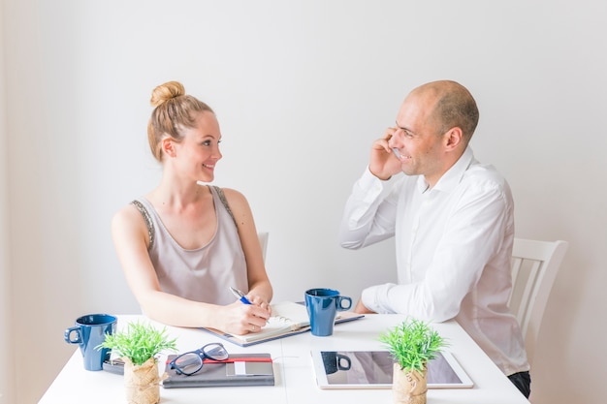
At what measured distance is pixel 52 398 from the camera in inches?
46.5

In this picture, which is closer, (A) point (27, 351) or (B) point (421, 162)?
(B) point (421, 162)

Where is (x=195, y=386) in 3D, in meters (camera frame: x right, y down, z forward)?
(-0.19, 0.32, 1.22)

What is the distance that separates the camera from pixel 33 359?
244cm

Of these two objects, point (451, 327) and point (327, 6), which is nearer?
point (451, 327)

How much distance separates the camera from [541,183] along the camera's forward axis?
2.50m

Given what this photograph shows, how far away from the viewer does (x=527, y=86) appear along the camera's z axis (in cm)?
246

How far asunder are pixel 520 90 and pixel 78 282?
5.55 ft

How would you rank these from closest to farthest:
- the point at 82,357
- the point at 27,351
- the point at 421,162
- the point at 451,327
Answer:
the point at 82,357
the point at 451,327
the point at 421,162
the point at 27,351

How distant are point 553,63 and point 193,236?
142 centimetres

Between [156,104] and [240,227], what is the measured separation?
0.43 m

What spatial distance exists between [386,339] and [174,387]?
0.38 meters

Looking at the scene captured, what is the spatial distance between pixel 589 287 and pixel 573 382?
36 centimetres

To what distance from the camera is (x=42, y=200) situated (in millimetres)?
2355

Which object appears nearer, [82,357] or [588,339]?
[82,357]

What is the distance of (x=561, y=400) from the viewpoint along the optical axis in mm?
2578

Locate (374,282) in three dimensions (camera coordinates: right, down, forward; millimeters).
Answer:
(260, 293, 2531)

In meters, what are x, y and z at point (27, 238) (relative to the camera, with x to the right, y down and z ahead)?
(-0.94, 0.13, 2.37)

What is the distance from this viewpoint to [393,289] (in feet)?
6.16

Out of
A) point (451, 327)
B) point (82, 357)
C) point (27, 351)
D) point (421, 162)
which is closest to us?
point (82, 357)

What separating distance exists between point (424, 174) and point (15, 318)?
148 cm

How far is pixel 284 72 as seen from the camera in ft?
7.84

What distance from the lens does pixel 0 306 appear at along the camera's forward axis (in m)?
2.32
